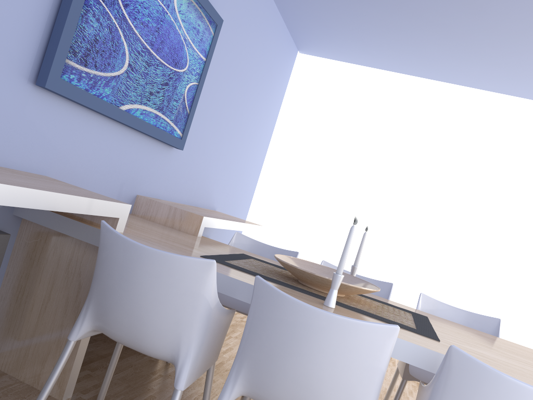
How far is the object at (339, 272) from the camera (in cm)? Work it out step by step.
Edges: (357, 219), (327, 307)
True size: about 34.1 cm
Apparent size = sqrt((357 - 327)^2 + (307 - 219)^2) = 93 px
Focal length: about 460 px
Distance = focal length * true size / apparent size = 460 * 34.1 / 93 = 168.7 cm
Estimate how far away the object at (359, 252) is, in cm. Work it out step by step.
Edges: (367, 226), (354, 276)
True size: about 27.1 cm
Apparent size = sqrt((367 - 354)^2 + (276 - 226)^2) = 52 px
Distance = focal length * true size / apparent size = 460 * 27.1 / 52 = 239.7 cm
